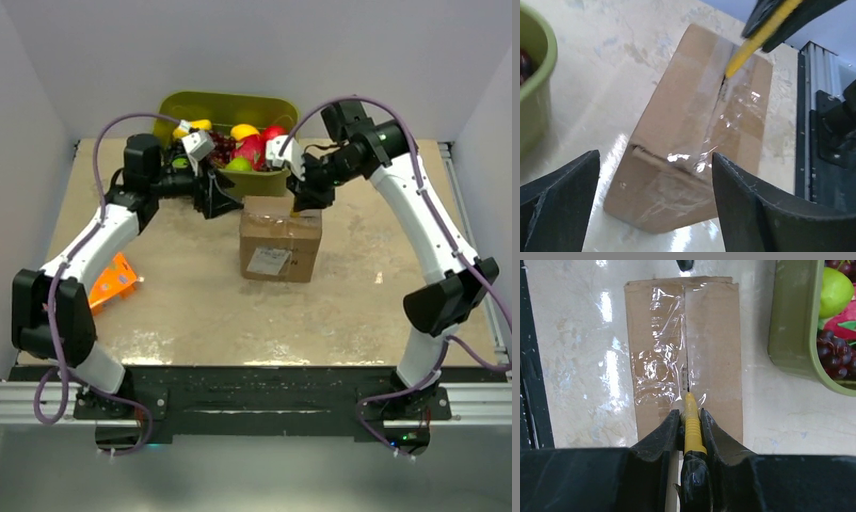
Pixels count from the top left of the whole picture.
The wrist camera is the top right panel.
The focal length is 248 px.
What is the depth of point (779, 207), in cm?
6.9
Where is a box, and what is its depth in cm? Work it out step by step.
Location: (702, 134)
Opposite edges: (642, 113), (757, 170)
Apparent span = √((757 - 642)² + (170 - 113)²) = 128 px
Actual span ≈ 9.8 cm
Distance = focal length × actual span / apparent span = 248 × 9.8 / 128 = 19.0 cm
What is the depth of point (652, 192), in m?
0.217
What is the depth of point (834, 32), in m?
0.694
